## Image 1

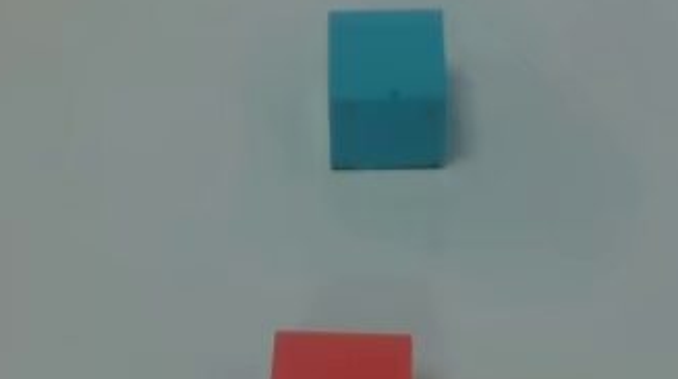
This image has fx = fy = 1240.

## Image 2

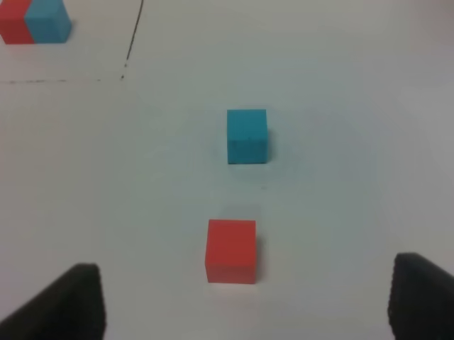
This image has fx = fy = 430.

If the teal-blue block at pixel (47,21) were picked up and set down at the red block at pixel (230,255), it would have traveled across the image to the right.
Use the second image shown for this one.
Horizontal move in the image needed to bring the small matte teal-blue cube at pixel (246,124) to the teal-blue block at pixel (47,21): left.
